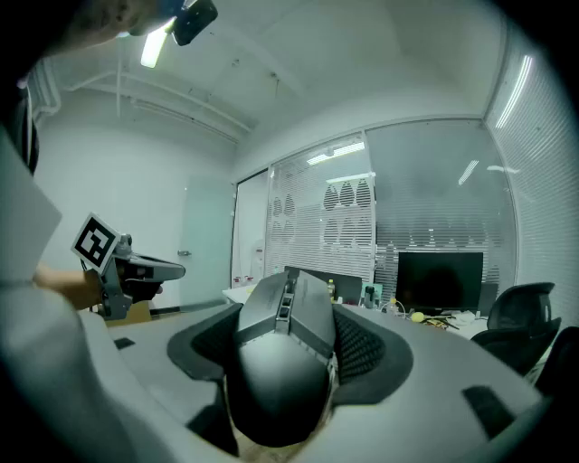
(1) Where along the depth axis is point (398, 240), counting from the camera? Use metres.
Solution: about 0.880 metres
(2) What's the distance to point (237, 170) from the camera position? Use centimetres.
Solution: about 230.3 centimetres
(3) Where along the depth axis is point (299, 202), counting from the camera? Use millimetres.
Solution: about 1511 millimetres
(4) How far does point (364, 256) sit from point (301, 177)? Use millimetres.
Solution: about 1074 millimetres
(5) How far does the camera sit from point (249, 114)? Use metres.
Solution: about 1.954 metres
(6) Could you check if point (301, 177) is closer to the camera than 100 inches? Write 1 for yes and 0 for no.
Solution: 1
